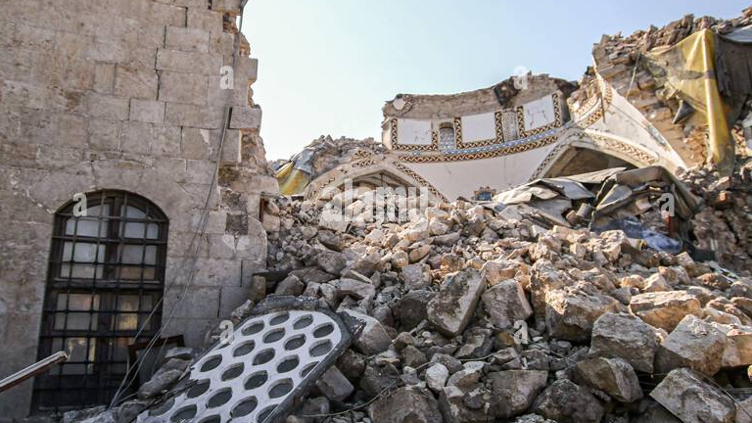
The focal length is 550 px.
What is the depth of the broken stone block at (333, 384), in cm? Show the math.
Endpoints: (322, 373), (348, 399)
True span: about 25.3 cm
Apparent span = sqrt((348 - 322)^2 + (399 - 373)^2) = 37 px
Distance = focal length * true span / apparent span = 550 * 25.3 / 37 = 376.1 cm
